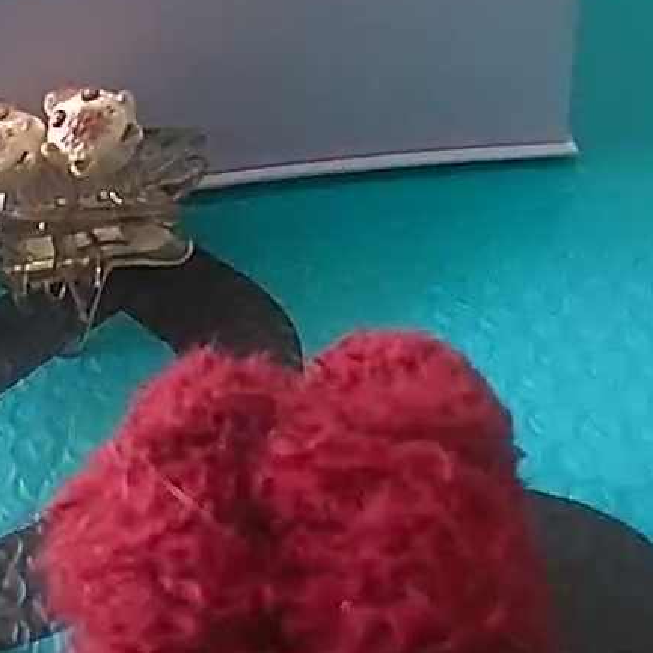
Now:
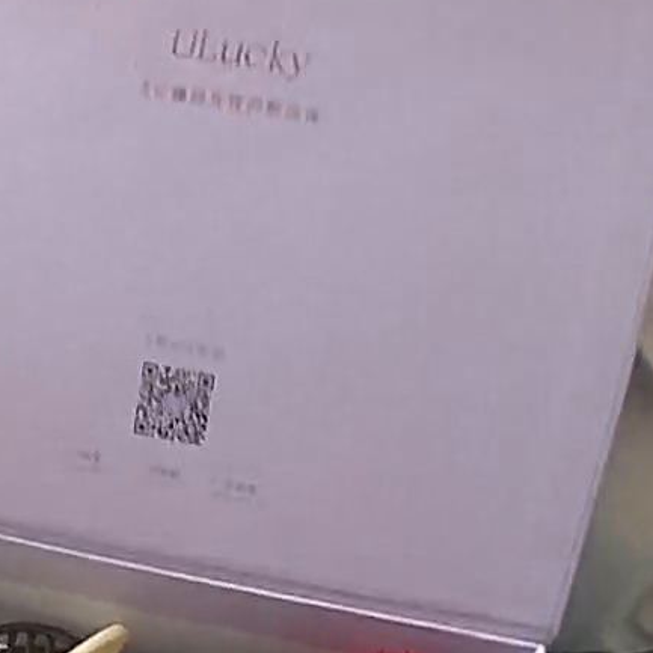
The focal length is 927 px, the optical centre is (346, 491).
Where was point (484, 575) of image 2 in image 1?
out of view
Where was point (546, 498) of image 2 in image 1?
out of view
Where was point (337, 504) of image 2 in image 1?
out of view
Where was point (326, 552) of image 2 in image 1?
out of view
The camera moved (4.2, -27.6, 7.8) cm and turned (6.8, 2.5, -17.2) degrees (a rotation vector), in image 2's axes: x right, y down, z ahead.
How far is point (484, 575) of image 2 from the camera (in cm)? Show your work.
In image 1: out of view, so can't triangulate
Depth by eye ≈ 24.3 cm
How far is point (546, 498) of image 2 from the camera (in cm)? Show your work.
In image 1: out of view, so can't triangulate
Depth by eye ≈ 23.7 cm
